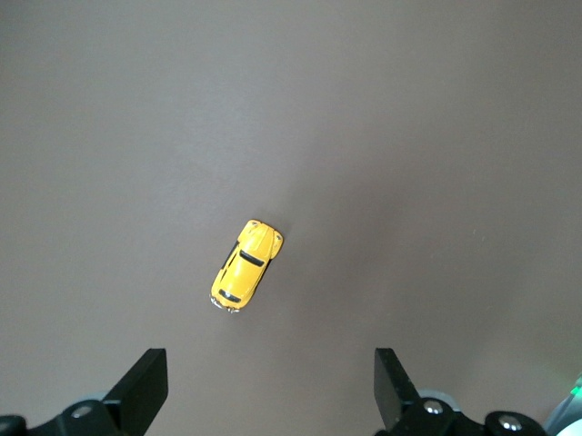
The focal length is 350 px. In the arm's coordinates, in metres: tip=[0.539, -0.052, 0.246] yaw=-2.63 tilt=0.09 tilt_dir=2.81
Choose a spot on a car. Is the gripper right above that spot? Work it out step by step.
Car: at (245, 266)
Where the gripper would land: (271, 244)
Error right in the picture: about -0.028 m
Error up in the picture: about -0.022 m
Picture right, in the arm's axes = (cos(yaw), sin(yaw)) = (cos(-2.63), sin(-2.63)) = (-0.872, -0.490)
Picture up, in the arm's axes = (-sin(yaw), cos(yaw)) = (0.490, -0.872)
Move = error right * picture right + error up * picture up = -0.028 * (-0.872, -0.490) + (-0.022) * (0.490, -0.872) = (0.014, 0.033) m
Goal = tip + move = (0.539, -0.052) + (0.014, 0.033) = (0.553, -0.019) m
Length of the move = sqrt(0.014^2 + 0.033^2) = 0.036 m
Lined up (within 0.02 m)? 0.036 >= 0.02, so no
